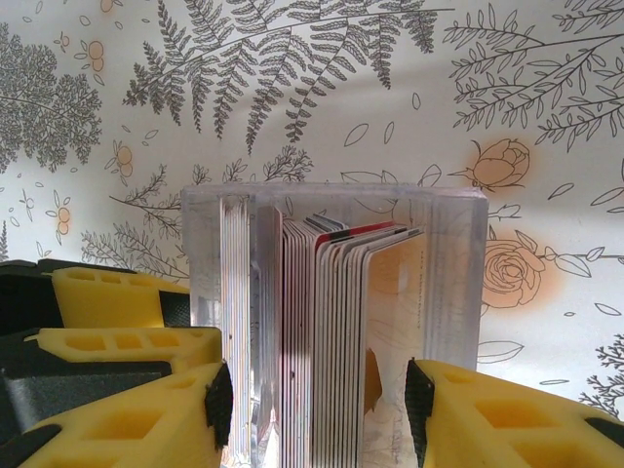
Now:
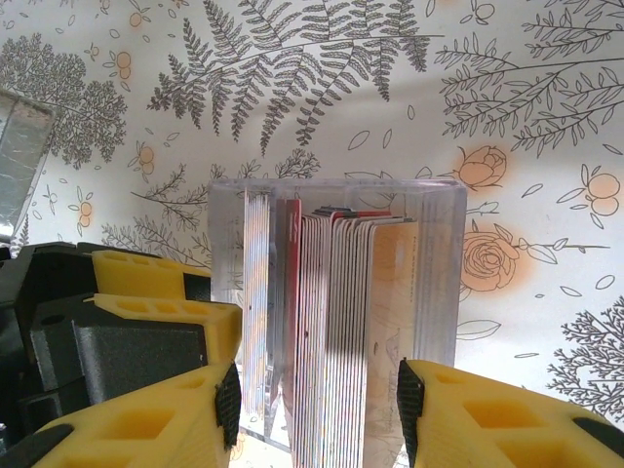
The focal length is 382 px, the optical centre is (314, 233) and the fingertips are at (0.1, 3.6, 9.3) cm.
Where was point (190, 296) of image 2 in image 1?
[167, 318]
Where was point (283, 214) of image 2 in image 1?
[268, 224]
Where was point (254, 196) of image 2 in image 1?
[231, 206]
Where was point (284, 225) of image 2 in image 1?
[268, 236]
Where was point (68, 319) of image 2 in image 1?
[0, 367]
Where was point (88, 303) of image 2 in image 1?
[29, 343]
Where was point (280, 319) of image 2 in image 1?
[268, 342]
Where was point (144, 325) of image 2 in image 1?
[95, 369]
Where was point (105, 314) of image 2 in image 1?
[47, 358]
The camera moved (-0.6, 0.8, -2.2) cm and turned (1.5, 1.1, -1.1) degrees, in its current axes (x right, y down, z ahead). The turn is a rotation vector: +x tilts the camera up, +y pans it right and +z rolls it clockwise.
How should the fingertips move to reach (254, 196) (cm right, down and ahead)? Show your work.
In image 1: (231, 206)
Lens distortion: small
With the camera's turn undone = (231, 206) rotated by (-1.5, -1.1, 1.1) degrees = (224, 214)
Shift in x = 224 - 254 = -30 px
Pixels from centre = 224 - 314 = -90 px
Depth = (focal length * move right - pixels from centre * move ahead) / shift = (382 * (-0.6) - (-90) * (-2.2)) / (-30) = (-229.2 - 198) / (-30) = -427.2 / (-30) = 14.2 cm
Right of the camera = (x - centre x) * depth / focal length = (254 - 314) * 14.2 / 382 = -2.2 cm
Down from the camera = (y - centre y) * depth / focal length = (196 - 233) * 14.2 / 382 = -1.4 cm
From the fingertips = (right, down, depth) - fingertips = (-2.2, -1.4, 14.2) - (0.1, 3.6, 9.3) = (-2.3, -5.0, 4.9) cm
Would the fingertips close on that exact spot? no
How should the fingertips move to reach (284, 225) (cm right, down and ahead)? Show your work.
In image 1: (268, 236)
Lens distortion: small
With the camera's turn undone = (268, 236) rotated by (-1.5, -1.1, 1.1) degrees = (260, 245)
Shift in x = 260 - 284 = -24 px
Pixels from centre = 260 - 314 = -54 px
Depth = (focal length * move right - pixels from centre * move ahead) / shift = (382 * (-0.6) - (-54) * (-2.2)) / (-24) = (-229.2 - 118.8) / (-24) = -348 / (-24) = 14.5 cm
Right of the camera = (x - centre x) * depth / focal length = (284 - 314) * 14.5 / 382 = -1.1 cm
Down from the camera = (y - centre y) * depth / focal length = (225 - 233) * 14.5 / 382 = -0.3 cm
From the fingertips = (right, down, depth) - fingertips = (-1.1, -0.3, 14.5) - (0.1, 3.6, 9.3) = (-1.2, -3.9, 5.2) cm
Would the fingertips close on that exact spot? no
